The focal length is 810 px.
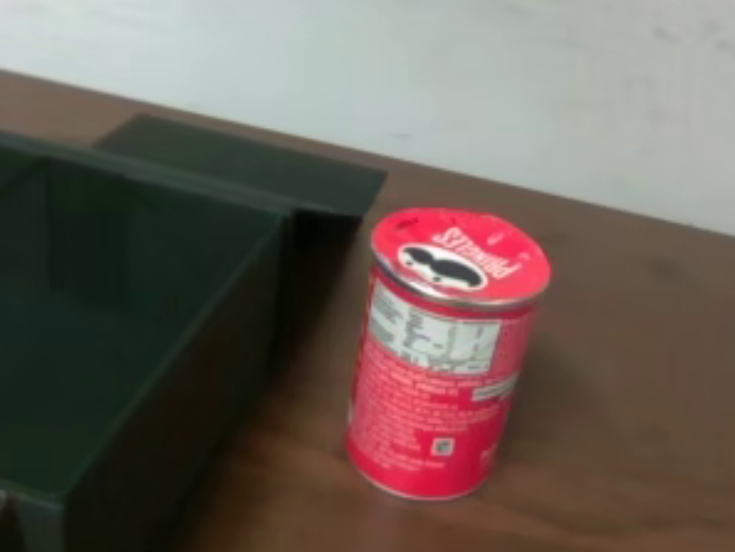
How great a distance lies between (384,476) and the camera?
33.2 cm

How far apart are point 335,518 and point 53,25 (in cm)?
52.6

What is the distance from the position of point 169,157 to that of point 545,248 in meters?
0.270

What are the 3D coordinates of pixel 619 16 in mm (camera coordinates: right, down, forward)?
(179, -184, 557)

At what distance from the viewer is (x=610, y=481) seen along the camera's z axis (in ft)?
1.170

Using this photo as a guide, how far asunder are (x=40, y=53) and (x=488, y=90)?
38.0 cm

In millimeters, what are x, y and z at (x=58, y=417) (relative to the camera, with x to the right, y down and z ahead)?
(-129, 59, 343)

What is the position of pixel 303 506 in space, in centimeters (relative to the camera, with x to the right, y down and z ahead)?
(-2.5, 9.1, 32.0)

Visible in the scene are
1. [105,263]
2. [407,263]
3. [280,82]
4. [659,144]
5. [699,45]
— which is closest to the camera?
[407,263]

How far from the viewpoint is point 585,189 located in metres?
0.622

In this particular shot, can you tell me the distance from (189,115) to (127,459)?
17.73 inches

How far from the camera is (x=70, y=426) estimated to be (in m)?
0.338

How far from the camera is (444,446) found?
31.7cm

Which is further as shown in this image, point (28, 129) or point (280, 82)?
point (280, 82)

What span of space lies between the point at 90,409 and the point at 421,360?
0.150 metres

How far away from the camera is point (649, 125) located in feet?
1.925

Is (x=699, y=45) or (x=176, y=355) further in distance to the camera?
(x=699, y=45)

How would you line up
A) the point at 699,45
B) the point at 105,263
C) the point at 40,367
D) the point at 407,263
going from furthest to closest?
the point at 699,45 → the point at 105,263 → the point at 40,367 → the point at 407,263

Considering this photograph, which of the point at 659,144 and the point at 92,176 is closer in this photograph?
the point at 92,176

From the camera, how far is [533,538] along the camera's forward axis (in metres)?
0.323

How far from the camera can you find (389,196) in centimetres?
57.1

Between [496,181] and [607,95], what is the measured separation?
0.105 metres

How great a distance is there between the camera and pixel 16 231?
1.316 feet
